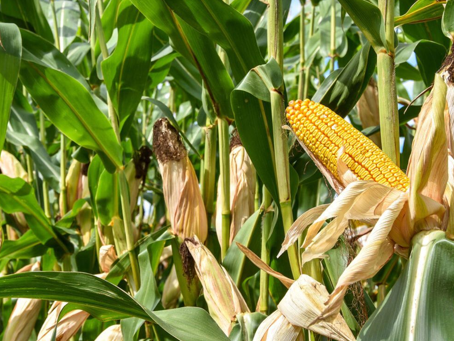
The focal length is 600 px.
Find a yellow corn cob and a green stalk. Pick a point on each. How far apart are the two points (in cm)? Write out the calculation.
Yellow corn cob: at (337, 137), depth ~ 74.2 cm
Green stalk: at (278, 104), depth ~ 83.9 cm
Difference across the image ~ 7.4 cm
Depth difference = 83.9 - 74.2 = 9.7 cm
Straight-line distance = sqrt(difference across the image**2 + depth difference**2) = sqrt(7.4**2 + 9.7**2) = 12.2 cm
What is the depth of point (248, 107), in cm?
89.1
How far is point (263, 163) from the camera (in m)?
0.900
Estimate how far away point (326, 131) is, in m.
0.752
